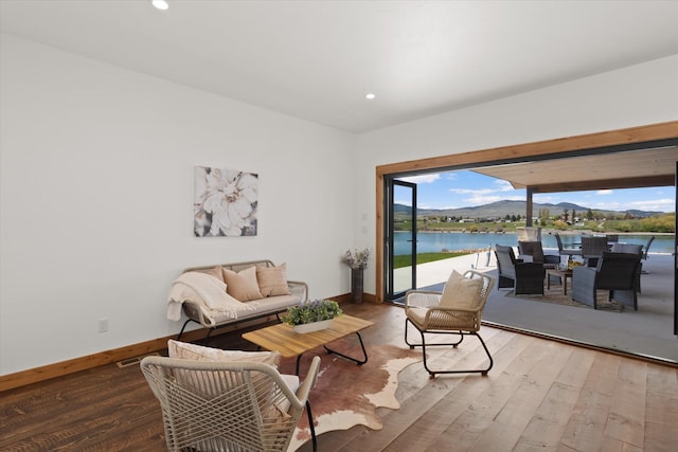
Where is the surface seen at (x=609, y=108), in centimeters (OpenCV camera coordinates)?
(282, -122, 330)

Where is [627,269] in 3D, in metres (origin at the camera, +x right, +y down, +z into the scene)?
(4.18, 0.63, 4.59)

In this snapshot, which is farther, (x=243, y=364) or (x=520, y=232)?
(x=520, y=232)

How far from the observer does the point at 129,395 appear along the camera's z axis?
2.54m

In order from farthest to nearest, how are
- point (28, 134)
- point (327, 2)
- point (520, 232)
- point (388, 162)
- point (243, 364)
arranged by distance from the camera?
point (520, 232)
point (388, 162)
point (28, 134)
point (327, 2)
point (243, 364)

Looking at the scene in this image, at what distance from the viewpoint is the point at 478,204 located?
8.27 meters

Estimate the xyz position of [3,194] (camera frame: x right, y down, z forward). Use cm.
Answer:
(-277, -26, 262)

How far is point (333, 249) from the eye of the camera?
541 centimetres

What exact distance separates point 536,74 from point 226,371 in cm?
394

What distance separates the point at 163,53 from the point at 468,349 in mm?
4255

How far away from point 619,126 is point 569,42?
1.15m

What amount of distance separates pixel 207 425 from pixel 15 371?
2535 millimetres

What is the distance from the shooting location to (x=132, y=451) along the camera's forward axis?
1908mm

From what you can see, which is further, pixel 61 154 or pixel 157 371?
pixel 61 154

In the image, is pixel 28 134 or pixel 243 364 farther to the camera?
pixel 28 134

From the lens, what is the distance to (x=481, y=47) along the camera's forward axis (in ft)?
9.20

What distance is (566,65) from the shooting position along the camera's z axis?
3.14 meters

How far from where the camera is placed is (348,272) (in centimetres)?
566

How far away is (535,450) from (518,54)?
315 centimetres

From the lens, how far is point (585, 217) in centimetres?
588

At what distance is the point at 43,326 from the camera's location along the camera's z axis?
2.80 meters

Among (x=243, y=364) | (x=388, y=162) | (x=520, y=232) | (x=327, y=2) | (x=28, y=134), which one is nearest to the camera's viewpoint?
(x=243, y=364)

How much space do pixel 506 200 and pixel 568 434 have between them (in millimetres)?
6471
